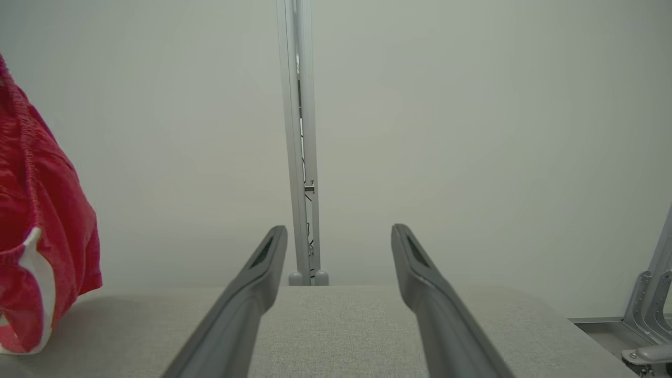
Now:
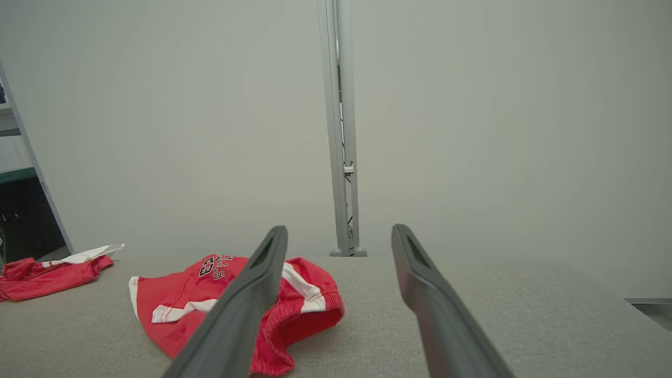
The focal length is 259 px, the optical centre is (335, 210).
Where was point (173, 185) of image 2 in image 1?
[112, 199]
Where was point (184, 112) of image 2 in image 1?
[126, 119]
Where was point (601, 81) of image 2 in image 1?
[552, 109]
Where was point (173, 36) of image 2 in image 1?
[117, 37]
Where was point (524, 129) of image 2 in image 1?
[481, 152]
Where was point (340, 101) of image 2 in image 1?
[300, 116]
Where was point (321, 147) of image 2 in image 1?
[279, 164]
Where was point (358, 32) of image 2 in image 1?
[319, 48]
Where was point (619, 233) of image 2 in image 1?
[570, 254]
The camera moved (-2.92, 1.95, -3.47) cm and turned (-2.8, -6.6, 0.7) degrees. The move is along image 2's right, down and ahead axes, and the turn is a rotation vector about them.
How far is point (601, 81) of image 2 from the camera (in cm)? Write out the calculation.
Match in image 1: (552, 109)
Lens distortion: too large to triangulate
Estimated depth ≈ 55.9 cm
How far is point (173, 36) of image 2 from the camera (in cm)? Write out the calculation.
Match in image 1: (117, 37)
Lens distortion: too large to triangulate
Estimated depth ≈ 65.1 cm
